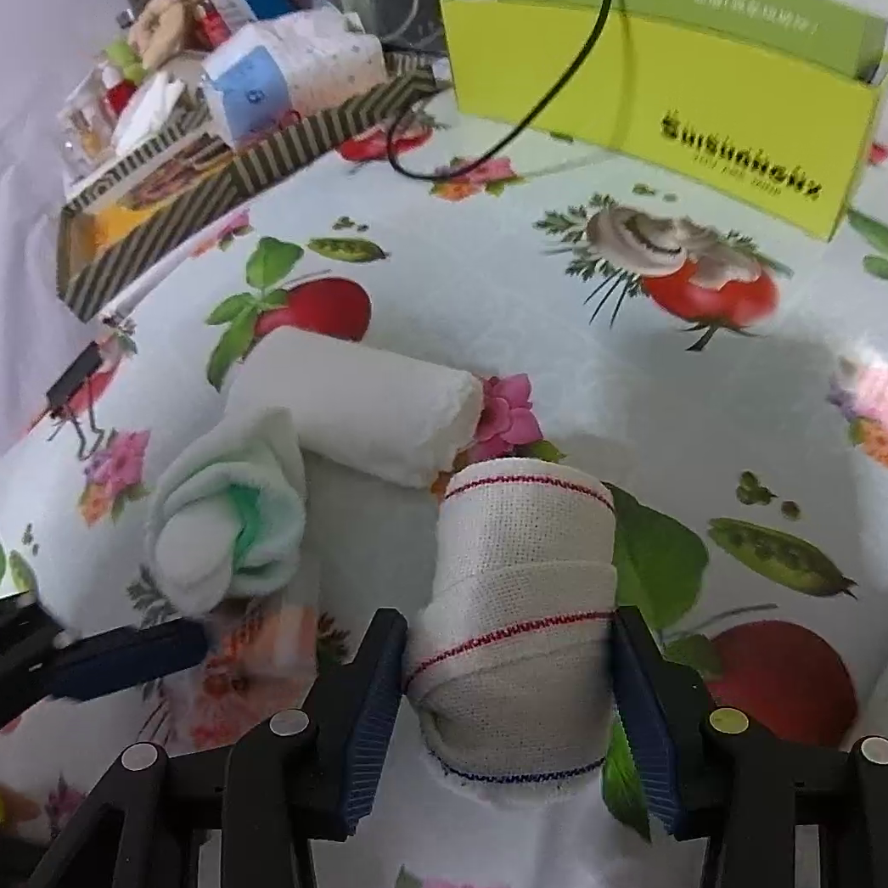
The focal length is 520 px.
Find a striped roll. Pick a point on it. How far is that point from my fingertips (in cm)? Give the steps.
Where the fingertips would meet: pixel (507, 630), depth ≈ 12.9 cm
Striped roll: pixel (522, 622), depth ≈ 10.2 cm
Ahead = object depth - fingertip depth = 10.2 - 12.9 = -2.7 cm
Right of the fingertips ≈ 0.3 cm
Down from the fingertips ≈ -0.9 cm
Straight-line distance = √(ahead² + right² + down²) = √((-2.7)² + 0.3² + (-0.9)²) = 2.9 cm
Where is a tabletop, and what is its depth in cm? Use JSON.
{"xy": [717, 418], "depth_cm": 18.0}
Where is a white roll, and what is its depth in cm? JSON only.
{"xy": [356, 410], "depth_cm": 17.1}
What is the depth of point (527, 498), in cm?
11.4
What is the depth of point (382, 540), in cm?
17.5
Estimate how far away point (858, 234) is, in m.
0.221
